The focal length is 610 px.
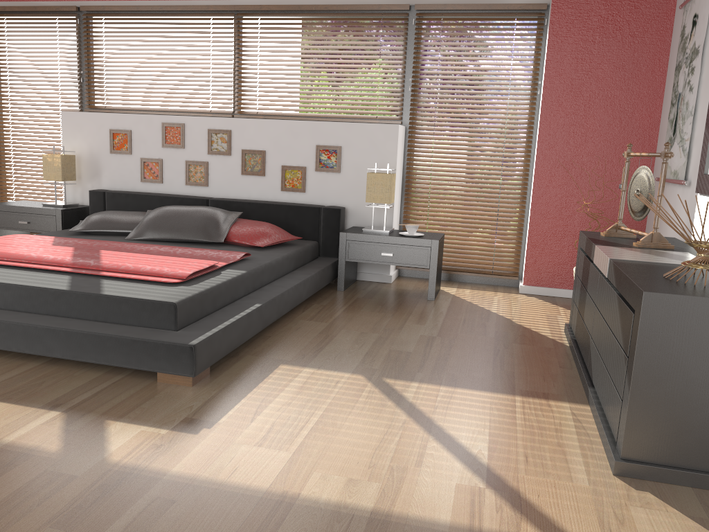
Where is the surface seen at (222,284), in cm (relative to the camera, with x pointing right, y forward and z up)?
(-66, 307, -9)

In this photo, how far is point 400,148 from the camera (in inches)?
185

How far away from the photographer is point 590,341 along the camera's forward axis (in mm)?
2778

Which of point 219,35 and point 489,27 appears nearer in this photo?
point 489,27

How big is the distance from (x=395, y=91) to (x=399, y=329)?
2.14 metres

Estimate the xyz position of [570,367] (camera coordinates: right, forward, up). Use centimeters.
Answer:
(106, 300, -50)

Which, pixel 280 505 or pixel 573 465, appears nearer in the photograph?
pixel 280 505

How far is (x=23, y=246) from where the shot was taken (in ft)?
11.4

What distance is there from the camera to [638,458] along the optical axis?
197cm

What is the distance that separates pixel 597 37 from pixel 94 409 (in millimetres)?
3897

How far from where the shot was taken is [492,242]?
4799 mm

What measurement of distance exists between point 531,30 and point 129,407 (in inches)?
149

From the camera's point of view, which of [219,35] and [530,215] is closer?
[530,215]

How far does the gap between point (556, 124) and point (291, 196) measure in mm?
2046

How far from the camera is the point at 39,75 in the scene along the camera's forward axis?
5.52 m

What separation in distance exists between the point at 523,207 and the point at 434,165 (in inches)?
29.8

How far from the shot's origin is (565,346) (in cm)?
334

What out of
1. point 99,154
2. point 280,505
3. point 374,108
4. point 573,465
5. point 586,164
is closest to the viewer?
point 280,505

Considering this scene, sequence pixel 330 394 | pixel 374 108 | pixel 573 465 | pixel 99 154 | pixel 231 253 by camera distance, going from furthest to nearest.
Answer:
pixel 99 154 → pixel 374 108 → pixel 231 253 → pixel 330 394 → pixel 573 465

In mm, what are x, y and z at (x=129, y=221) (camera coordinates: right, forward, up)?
(-1622, 4432, 322)

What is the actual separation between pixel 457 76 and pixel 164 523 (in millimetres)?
3936

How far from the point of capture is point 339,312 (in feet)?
12.5

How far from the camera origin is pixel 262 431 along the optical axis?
2.17m
